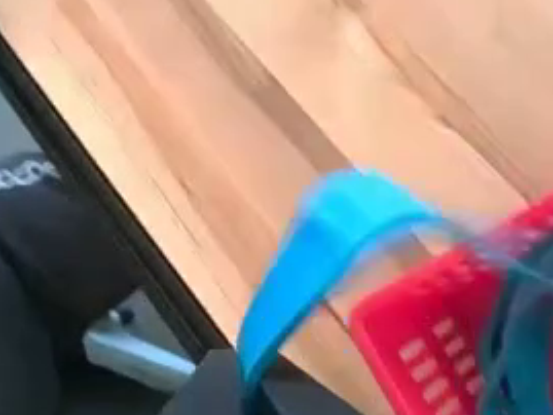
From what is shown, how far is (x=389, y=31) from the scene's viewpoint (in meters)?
0.251

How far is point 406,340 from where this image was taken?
0.206 metres

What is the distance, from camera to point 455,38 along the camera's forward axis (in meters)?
0.241

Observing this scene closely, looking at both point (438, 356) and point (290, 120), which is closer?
point (438, 356)

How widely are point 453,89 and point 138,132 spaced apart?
14.1cm

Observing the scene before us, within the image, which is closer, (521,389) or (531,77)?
(521,389)

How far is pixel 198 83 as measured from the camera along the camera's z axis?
29.1 cm

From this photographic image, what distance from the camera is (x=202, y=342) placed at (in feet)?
0.984

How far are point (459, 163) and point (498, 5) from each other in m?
0.053

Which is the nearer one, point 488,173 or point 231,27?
point 488,173

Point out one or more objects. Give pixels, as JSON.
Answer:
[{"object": "blue band", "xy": [346, 216]}]

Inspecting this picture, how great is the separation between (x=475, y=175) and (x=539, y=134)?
0.023m

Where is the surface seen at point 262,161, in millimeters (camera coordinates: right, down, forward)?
(-7, -19, 279)

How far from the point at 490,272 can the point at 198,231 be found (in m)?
0.134

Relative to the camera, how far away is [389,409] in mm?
262

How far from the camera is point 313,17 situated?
264 millimetres

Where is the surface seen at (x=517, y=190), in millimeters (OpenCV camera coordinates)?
(79, -5, 235)

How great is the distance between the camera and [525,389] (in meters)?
0.206
